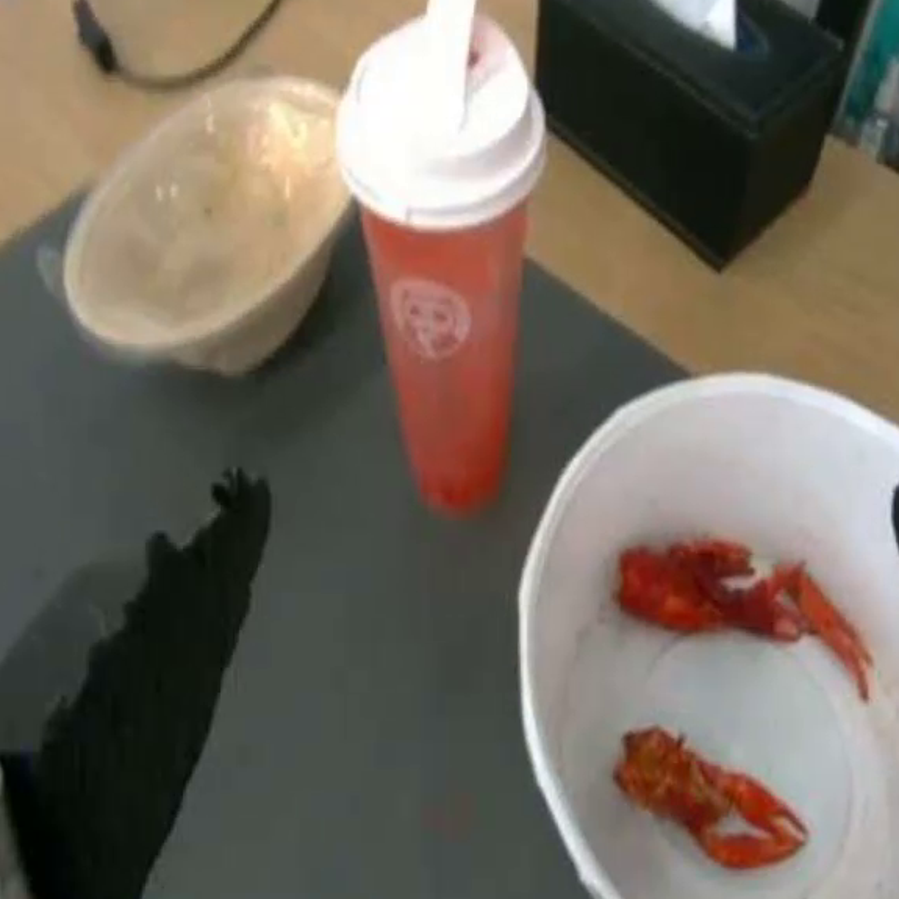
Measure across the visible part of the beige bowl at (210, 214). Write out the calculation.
Actual span ≈ 15.2 cm
Edge pixels: (105, 176), (330, 259)
Span in pixels = √((330 − 105)² + (259 − 176)²) = 240 px
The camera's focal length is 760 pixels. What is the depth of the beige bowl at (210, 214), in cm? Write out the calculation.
Distance = focal length × actual span / span in pixels = 760 × 15.2 / 240 = 48.1 cm
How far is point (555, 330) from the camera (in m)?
0.526
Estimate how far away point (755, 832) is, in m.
0.369
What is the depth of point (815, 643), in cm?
42.2
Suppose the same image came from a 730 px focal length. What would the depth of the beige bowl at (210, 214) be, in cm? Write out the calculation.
Distance = focal length × actual span / span in pixels = 730 × 15.2 / 240 = 46.2 cm
